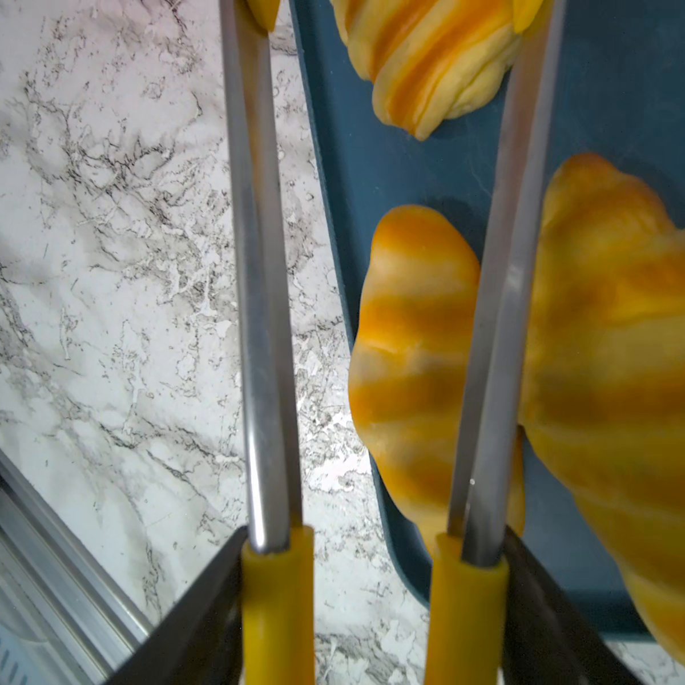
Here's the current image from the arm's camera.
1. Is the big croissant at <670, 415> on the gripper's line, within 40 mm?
nope
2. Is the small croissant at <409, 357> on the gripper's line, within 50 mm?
yep
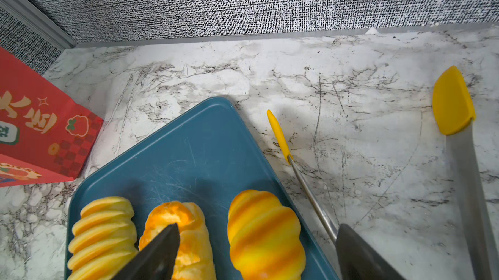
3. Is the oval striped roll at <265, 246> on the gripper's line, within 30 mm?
nope
